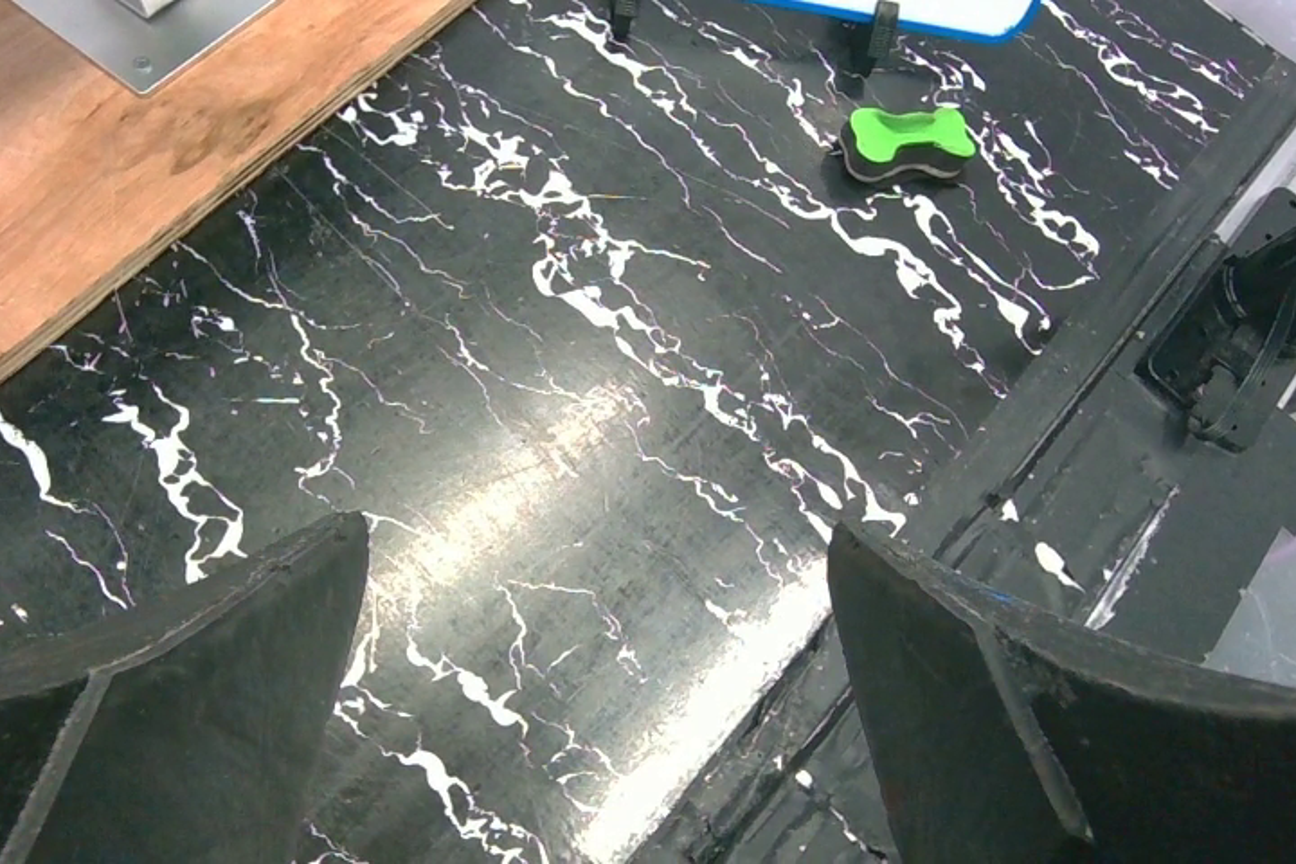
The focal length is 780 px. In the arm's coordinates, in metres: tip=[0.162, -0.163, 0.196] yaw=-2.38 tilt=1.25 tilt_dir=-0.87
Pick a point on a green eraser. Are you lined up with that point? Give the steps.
Green eraser: at (891, 143)
Where the gripper would land if lowered straight down: (511, 644)
Offset right in the picture: about 0.193 m
Offset up in the picture: about 0.269 m
Picture right, in the arm's axes = (cos(yaw), sin(yaw)) = (cos(-2.38), sin(-2.38)) = (-0.724, -0.690)
Picture up, in the arm's axes = (-sin(yaw), cos(yaw)) = (0.690, -0.724)
Move = offset right * picture right + offset up * picture up = 0.193 * (-0.724, -0.690) + 0.269 * (0.690, -0.724) = (0.046, -0.328) m
Target = tip + move = (0.162, -0.163) + (0.046, -0.328) = (0.208, -0.491) m
Length of the move = sqrt(0.046^2 + (-0.328)^2) = 0.331 m
Lined up (within 0.02 m)? 0.331 >= 0.02, so no
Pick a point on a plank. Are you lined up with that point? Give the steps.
Plank: at (38, 179)
Where the gripper would land if lowered straight down: (511, 644)
Offset right in the picture: about -0.220 m
Offset up in the picture: about 0.191 m
Picture right, in the arm's axes = (cos(yaw), sin(yaw)) = (cos(-2.38), sin(-2.38)) = (-0.724, -0.690)
Picture up, in the arm's axes = (-sin(yaw), cos(yaw)) = (0.690, -0.724)
Move = offset right * picture right + offset up * picture up = -0.220 * (-0.724, -0.690) + 0.191 * (0.690, -0.724) = (0.291, 0.014) m
Target = tip + move = (0.162, -0.163) + (0.291, 0.014) = (0.453, -0.149) m
Length of the move = sqrt(0.291^2 + 0.014^2) = 0.291 m
Lined up (within 0.02 m)? 0.291 >= 0.02, so no
